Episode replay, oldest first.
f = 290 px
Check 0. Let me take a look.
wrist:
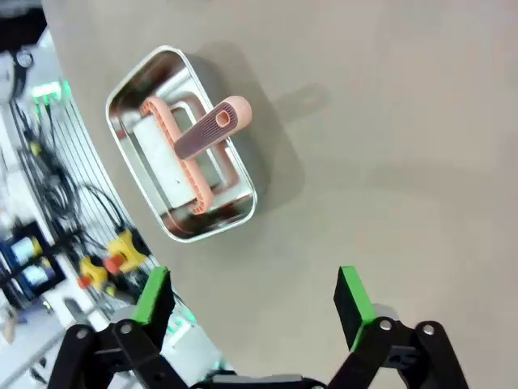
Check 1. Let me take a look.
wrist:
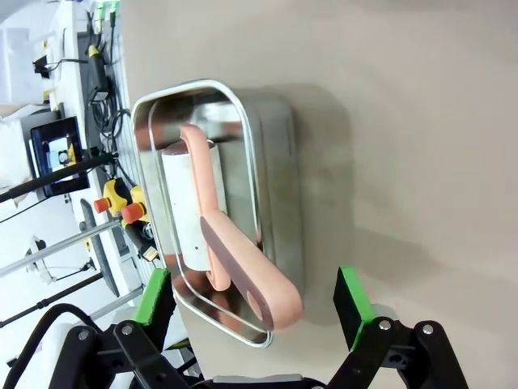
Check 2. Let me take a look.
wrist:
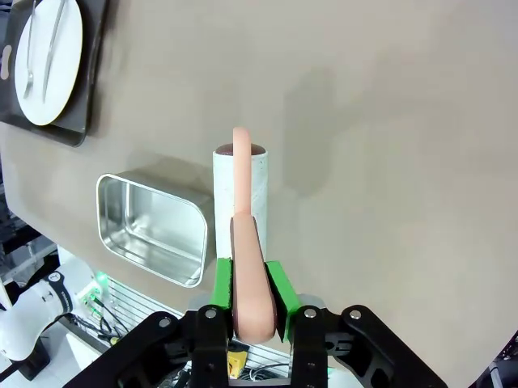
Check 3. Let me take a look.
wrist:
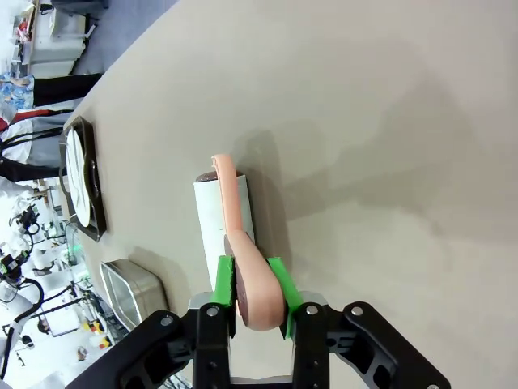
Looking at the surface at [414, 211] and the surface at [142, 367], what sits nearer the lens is the surface at [142, 367].
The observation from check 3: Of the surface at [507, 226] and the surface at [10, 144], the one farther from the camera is the surface at [10, 144].
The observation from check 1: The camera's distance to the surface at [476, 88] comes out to 11 centimeters.
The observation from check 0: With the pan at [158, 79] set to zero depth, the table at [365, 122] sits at -4 centimeters.
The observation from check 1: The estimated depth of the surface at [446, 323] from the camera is 15 centimeters.
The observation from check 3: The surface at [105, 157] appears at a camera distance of 52 centimeters.
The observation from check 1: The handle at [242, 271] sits 14 centimeters from the camera.
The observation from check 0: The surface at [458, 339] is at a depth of 29 centimeters.
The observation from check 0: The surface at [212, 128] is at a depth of 22 centimeters.
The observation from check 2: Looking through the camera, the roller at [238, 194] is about 19 centimeters away.
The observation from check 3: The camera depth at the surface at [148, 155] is 39 centimeters.
